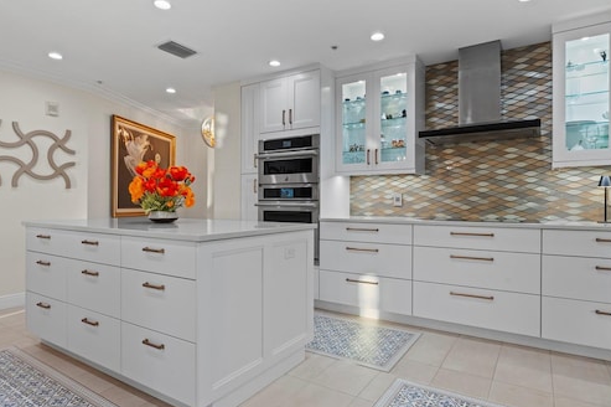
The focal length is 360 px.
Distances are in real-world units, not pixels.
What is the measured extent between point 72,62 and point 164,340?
3267 mm

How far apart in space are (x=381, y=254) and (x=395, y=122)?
129cm

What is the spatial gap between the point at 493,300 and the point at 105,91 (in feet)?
15.9

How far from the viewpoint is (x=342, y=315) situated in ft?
11.0

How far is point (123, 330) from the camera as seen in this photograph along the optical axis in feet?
6.30

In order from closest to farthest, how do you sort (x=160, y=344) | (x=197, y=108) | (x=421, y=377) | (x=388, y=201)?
(x=160, y=344) < (x=421, y=377) < (x=388, y=201) < (x=197, y=108)

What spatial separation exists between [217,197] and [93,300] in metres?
2.36

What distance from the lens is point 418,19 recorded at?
272 centimetres

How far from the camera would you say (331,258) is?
11.3 ft

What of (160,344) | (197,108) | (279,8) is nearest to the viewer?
(160,344)

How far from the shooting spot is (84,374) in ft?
7.26

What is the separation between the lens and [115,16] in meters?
2.73

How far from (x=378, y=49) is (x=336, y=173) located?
1235mm

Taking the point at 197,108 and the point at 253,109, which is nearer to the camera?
the point at 253,109

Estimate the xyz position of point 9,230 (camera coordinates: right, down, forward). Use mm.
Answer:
(-2984, 270, 3660)

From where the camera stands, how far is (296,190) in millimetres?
3697

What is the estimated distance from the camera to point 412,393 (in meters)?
1.97

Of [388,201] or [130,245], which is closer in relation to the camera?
[130,245]

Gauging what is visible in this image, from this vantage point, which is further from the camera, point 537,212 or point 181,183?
point 537,212

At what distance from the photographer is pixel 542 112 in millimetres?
3044

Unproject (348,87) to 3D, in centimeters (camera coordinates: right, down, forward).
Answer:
(45, -121, 374)

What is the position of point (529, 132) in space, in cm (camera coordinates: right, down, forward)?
(180, -57, 286)

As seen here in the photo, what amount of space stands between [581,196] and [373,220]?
1.66 m
